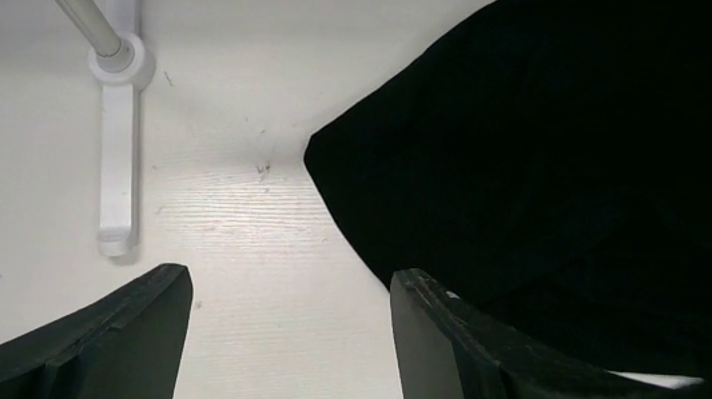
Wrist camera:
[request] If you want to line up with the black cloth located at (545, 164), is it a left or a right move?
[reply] Right
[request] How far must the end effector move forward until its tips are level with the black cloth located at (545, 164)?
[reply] Approximately 24 cm
